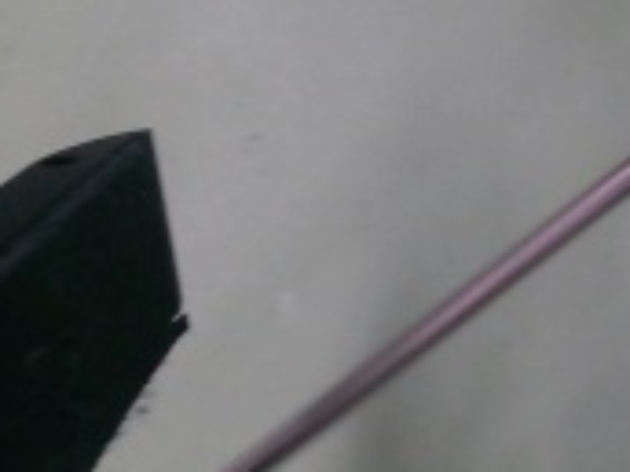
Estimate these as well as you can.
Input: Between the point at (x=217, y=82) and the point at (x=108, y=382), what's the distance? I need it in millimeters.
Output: roughly 118 mm
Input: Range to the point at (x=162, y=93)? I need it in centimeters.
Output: roughly 19.3 cm
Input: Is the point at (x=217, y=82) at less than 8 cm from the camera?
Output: no
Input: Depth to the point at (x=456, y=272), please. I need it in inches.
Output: roughly 6.6 in
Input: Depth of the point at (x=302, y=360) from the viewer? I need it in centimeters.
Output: roughly 16.9 cm
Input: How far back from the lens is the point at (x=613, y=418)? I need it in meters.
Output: roughly 0.153 m
